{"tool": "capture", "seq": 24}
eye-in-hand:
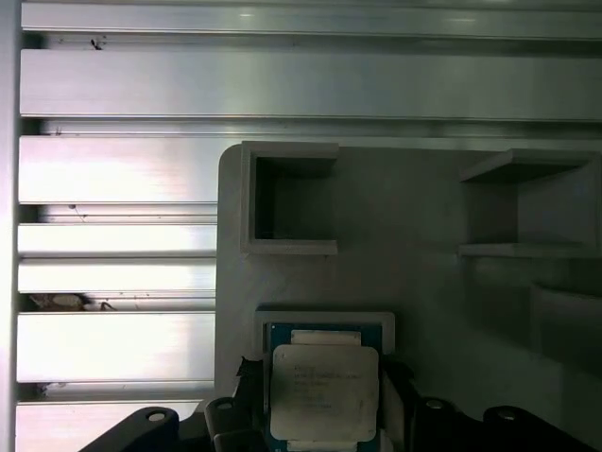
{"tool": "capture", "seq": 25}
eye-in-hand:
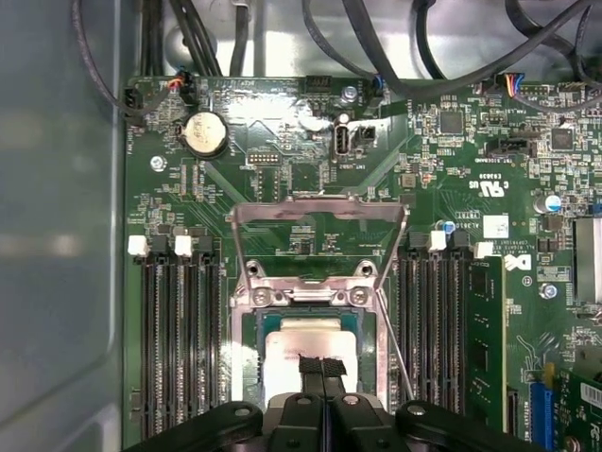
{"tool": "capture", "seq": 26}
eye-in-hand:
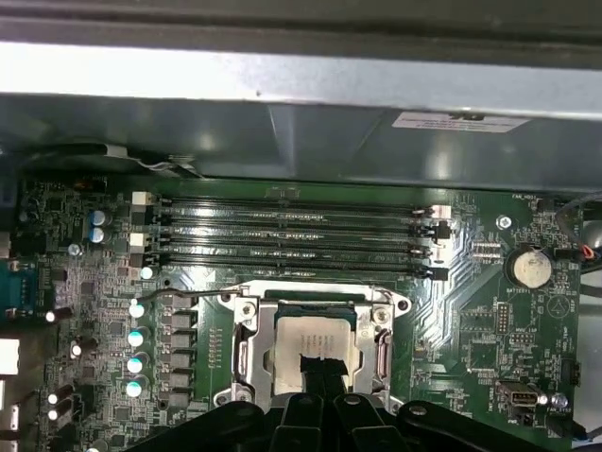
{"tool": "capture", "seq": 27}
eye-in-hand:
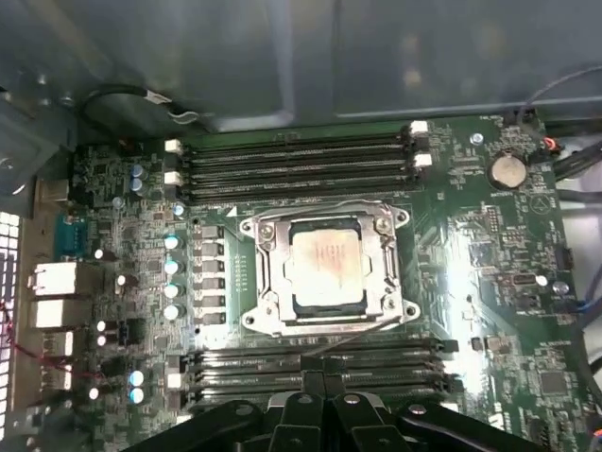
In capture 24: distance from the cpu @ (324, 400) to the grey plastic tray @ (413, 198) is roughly nine centimetres
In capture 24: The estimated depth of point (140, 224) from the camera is seventeen centimetres.
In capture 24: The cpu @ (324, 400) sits fifteen centimetres from the camera.
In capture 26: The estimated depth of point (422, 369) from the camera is twenty centimetres.
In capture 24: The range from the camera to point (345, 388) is fifteen centimetres.
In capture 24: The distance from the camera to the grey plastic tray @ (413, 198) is seventeen centimetres.
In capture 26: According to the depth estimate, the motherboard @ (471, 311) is twenty centimetres from the camera.
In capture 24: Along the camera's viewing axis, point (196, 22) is seventeen centimetres out.
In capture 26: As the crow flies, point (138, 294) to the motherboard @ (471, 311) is eighteen centimetres.
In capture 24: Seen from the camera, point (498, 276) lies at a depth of seventeen centimetres.
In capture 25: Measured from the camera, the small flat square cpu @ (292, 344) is eighteen centimetres away.
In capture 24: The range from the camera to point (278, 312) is fifteen centimetres.
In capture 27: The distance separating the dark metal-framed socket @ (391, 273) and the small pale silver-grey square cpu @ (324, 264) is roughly four centimetres.
